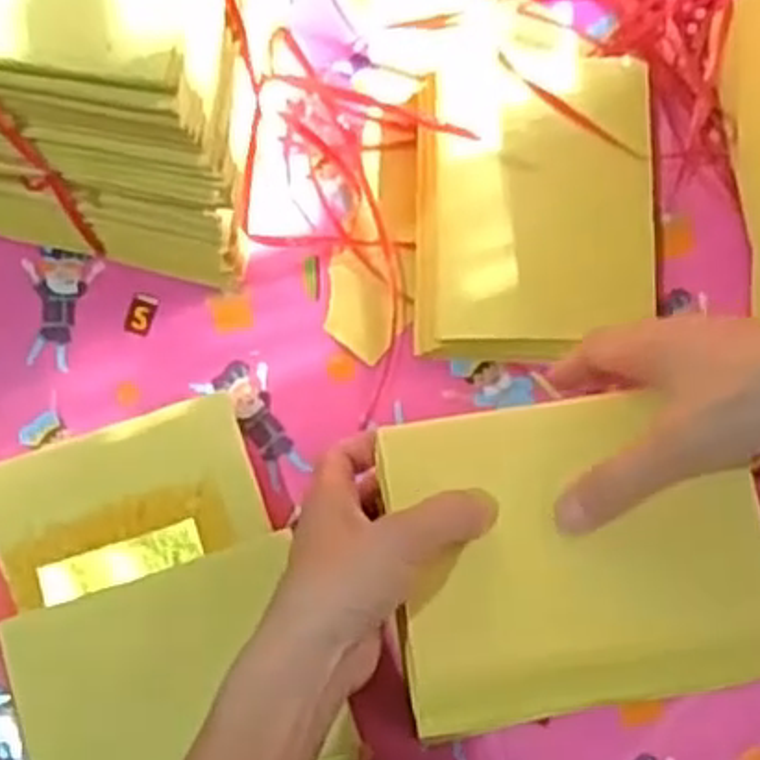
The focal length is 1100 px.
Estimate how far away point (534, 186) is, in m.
0.58
